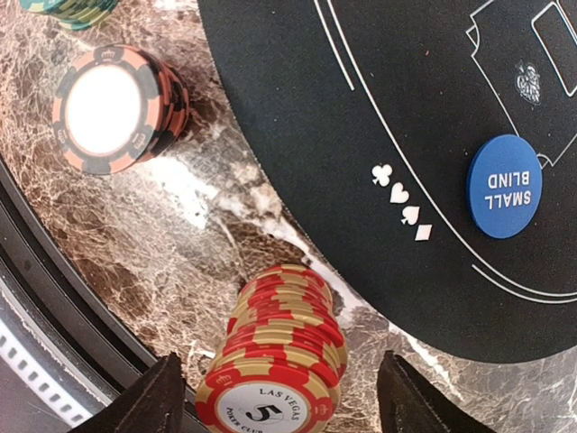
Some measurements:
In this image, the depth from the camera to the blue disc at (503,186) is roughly 4.5 inches.
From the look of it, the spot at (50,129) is 4.4 inches from the camera.
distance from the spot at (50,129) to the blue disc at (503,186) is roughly 8.3 inches
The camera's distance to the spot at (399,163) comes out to 4.6 inches.
